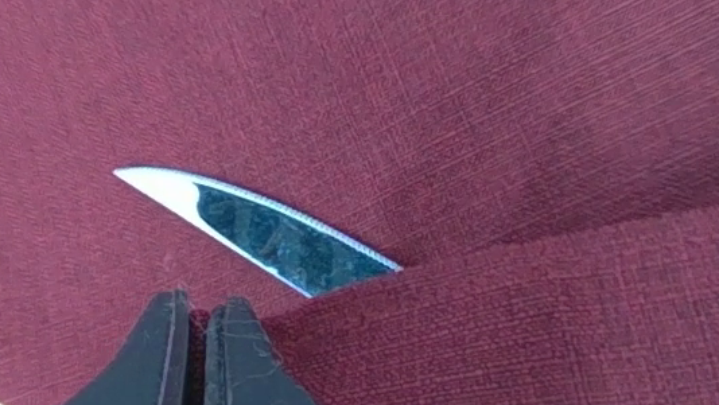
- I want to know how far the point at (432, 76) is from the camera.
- 0.205 metres.
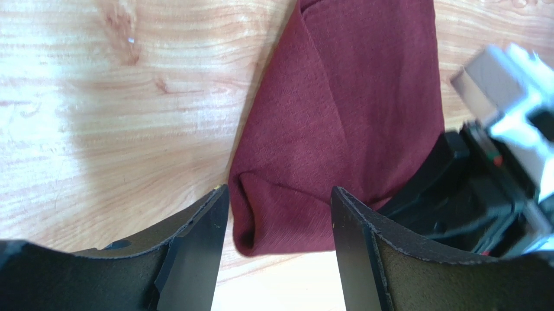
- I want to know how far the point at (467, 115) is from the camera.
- 0.345 metres.
